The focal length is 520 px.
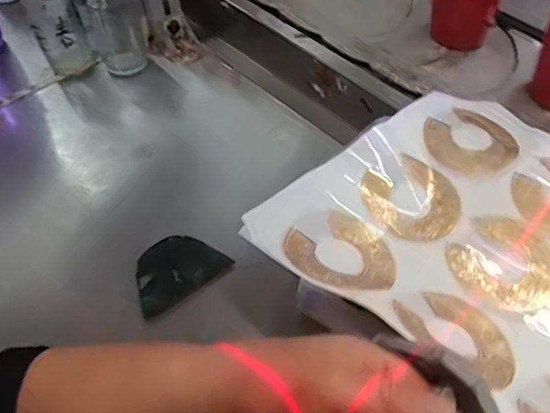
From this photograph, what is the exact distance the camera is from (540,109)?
536 mm

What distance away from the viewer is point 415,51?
60.7 cm

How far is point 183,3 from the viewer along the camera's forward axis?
629mm

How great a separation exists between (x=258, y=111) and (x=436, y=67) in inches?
8.71

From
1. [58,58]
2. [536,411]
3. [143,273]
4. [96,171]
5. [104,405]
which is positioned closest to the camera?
[104,405]

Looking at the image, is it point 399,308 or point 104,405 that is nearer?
point 104,405

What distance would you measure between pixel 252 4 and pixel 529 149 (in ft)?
1.21

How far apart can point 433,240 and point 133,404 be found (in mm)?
260

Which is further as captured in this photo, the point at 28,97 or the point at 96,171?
the point at 28,97

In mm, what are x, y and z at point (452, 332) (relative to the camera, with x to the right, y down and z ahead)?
(120, 84, 351)

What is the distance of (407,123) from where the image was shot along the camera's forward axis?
1.581ft

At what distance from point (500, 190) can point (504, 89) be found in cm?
18.4

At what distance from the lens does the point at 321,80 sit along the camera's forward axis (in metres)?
0.60

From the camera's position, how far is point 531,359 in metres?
0.34

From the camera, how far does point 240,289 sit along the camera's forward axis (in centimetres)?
73.8

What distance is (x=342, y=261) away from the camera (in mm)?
389

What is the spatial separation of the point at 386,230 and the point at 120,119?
0.38 m

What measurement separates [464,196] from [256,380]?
272mm

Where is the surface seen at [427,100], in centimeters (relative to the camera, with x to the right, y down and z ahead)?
(15.1, -10.5, 50.8)

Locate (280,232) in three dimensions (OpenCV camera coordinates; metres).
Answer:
(0.004, 0.019, 0.393)

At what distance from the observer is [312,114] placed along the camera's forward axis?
0.72 meters

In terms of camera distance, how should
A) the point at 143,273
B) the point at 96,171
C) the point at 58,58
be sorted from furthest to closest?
the point at 58,58
the point at 96,171
the point at 143,273

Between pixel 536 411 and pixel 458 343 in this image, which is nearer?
pixel 536 411
